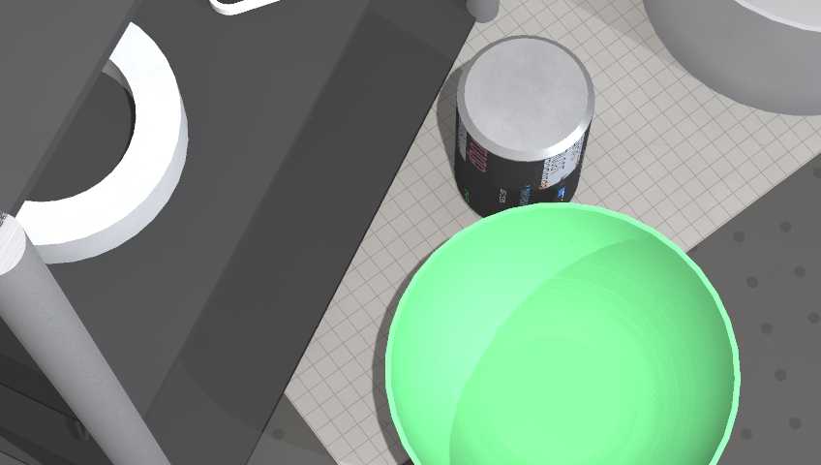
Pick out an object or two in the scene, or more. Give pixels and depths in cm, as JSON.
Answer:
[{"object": "bowl", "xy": [562, 347], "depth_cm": 100.8}]

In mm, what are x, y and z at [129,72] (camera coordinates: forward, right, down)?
(769, -122, -69)

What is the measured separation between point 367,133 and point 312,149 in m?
0.03

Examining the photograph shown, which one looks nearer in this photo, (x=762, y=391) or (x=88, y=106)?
(x=88, y=106)

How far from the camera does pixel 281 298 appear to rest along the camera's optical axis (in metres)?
1.02

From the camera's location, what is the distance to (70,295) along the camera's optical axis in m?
0.76

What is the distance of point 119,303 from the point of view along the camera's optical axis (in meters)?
0.76

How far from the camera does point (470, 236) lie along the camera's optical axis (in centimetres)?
96.4

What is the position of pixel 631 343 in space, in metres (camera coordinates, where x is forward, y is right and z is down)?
(1.002, 0.125, 0.063)

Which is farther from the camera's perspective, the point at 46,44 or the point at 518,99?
the point at 518,99

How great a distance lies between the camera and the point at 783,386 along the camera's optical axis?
39.55 inches

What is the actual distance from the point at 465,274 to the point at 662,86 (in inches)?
7.24

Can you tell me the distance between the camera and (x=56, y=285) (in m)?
0.55

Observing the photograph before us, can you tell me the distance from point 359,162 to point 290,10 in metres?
0.25

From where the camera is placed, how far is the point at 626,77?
1.07 meters

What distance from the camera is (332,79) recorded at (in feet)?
3.49

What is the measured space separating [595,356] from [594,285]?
0.04 m
